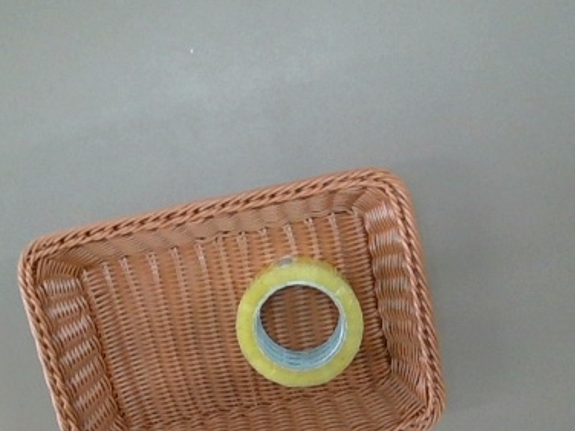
If an object at the centre and the brown basket at (130,300) were listed from left to right, would the brown basket at (130,300) be listed before or after the centre object?
before
To drag the brown basket at (130,300) toward the centre of the photo, which way should it be pulled, left or right?
right
Held up at the same distance, which would hide a smaller area of the wall behind it, the brown basket at (130,300) or the tape?
the tape
If the robot must push one through a tight opening, which is the riskier choice, the tape or the brown basket at (130,300)?
the brown basket
